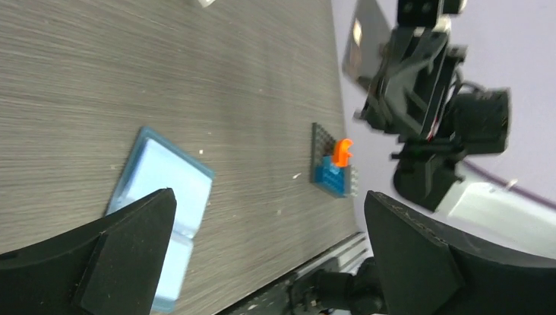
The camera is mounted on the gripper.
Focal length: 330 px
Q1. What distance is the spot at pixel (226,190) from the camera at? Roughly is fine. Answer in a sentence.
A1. The spot at pixel (226,190) has a depth from the camera of 42 centimeters.

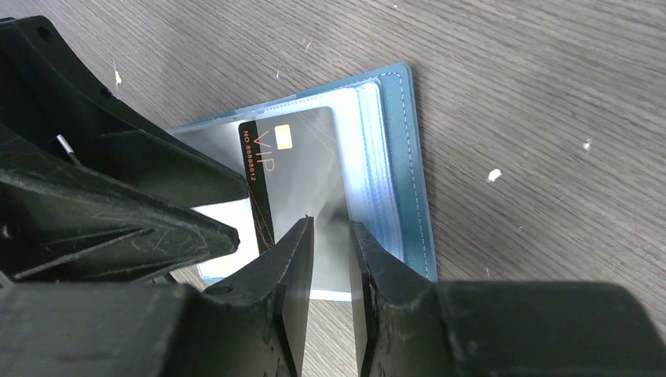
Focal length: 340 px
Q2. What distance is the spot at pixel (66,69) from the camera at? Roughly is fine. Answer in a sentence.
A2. The spot at pixel (66,69) has a depth from the camera of 15 centimeters.

